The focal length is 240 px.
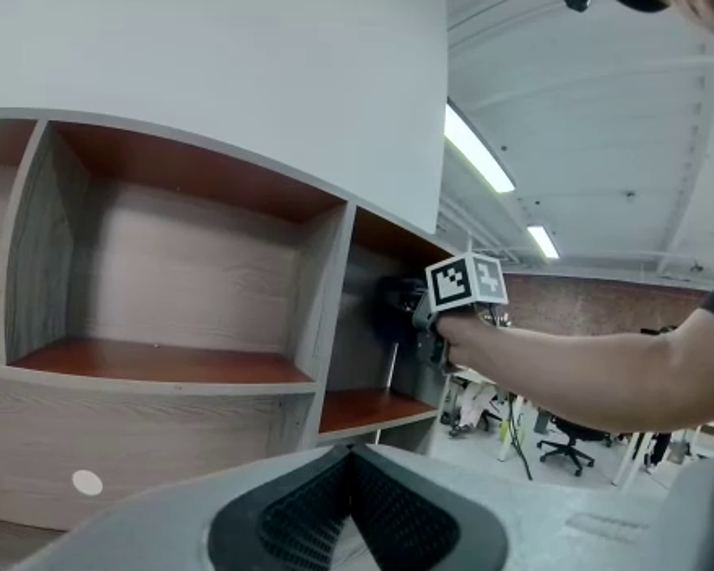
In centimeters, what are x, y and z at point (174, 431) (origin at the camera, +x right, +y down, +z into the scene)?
(-26.3, 20.0, 26.3)

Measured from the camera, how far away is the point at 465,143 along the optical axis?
1626 millimetres

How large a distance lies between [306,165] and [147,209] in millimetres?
245

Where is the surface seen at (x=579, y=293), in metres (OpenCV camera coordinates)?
(4.164, 0.004, 3.711)

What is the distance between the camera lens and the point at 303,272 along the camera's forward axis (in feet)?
1.10

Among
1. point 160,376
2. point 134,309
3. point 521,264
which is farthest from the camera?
point 521,264

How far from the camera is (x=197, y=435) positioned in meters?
0.28

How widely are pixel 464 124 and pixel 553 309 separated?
167.84 inches

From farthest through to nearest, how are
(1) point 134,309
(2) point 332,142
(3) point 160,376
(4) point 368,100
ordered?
1. (4) point 368,100
2. (2) point 332,142
3. (1) point 134,309
4. (3) point 160,376

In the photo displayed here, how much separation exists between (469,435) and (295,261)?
286.3 cm

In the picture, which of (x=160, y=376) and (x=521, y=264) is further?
(x=521, y=264)

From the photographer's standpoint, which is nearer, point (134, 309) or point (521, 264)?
point (134, 309)

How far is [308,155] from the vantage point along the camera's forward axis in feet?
1.28

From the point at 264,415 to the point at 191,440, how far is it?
11.9 centimetres

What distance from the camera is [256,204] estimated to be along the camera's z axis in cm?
31.2

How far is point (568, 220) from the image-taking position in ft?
9.24

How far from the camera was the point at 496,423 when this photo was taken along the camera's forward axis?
2614 millimetres

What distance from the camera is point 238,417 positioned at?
1.040 feet

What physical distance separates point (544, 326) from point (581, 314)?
2.433ft

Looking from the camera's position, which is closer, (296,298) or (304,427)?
(304,427)

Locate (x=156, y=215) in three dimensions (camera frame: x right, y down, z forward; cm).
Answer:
(-25.4, -9.9, 26.6)

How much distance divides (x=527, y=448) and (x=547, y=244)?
2664 mm

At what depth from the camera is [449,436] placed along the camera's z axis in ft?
7.17
